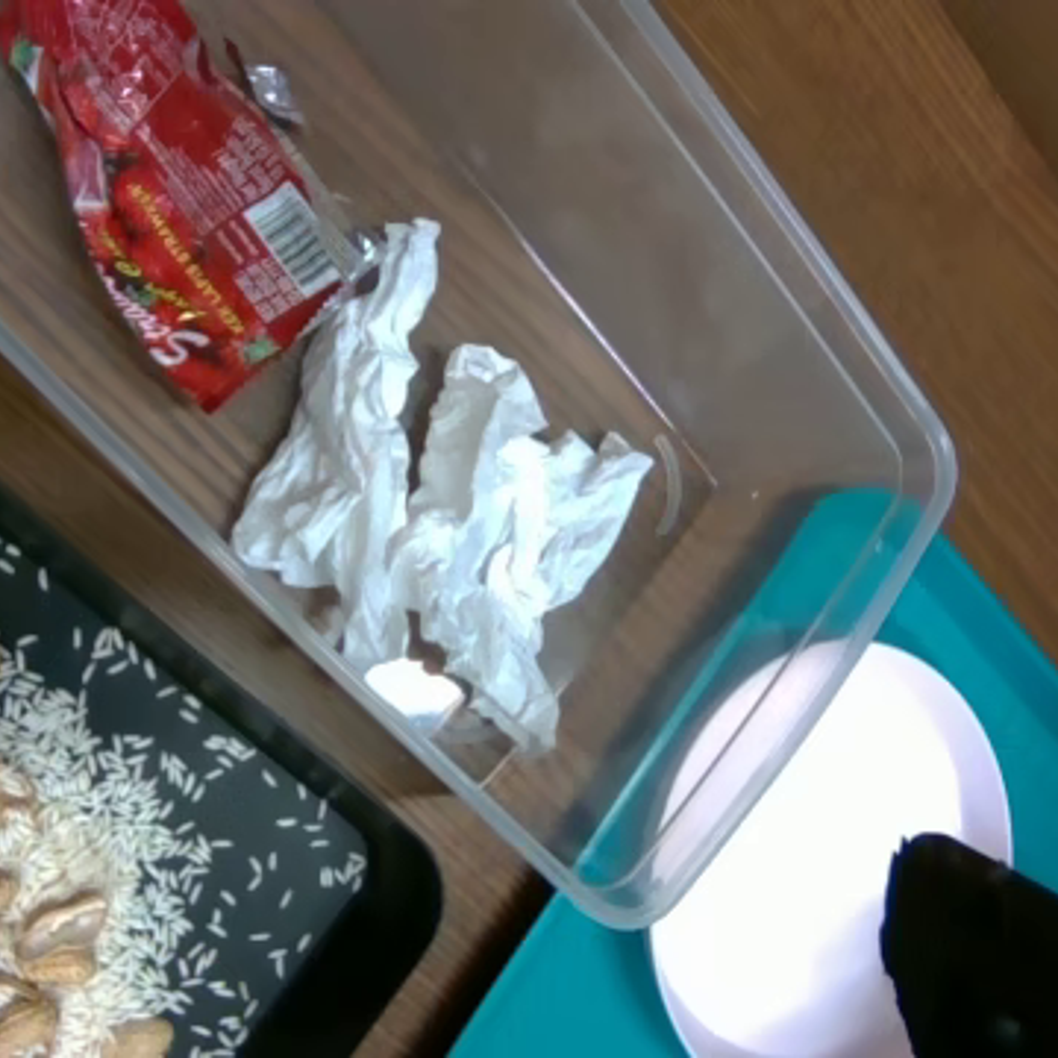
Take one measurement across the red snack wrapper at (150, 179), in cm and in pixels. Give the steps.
True size ~ 6.3 cm
Edges: (80, 223), (260, 113)
Apparent size = sqrt((260 - 80)**2 + (223 - 113)**2) = 211 px
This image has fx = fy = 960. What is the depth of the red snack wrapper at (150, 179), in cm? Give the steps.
Depth = focal length * true size / apparent size = 960 * 6.3 / 211 = 28.7 cm
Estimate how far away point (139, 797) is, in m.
0.292
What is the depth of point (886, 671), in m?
0.396
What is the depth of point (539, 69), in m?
0.286
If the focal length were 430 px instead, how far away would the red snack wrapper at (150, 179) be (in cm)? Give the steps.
Depth = focal length * true size / apparent size = 430 * 6.3 / 211 = 12.8 cm
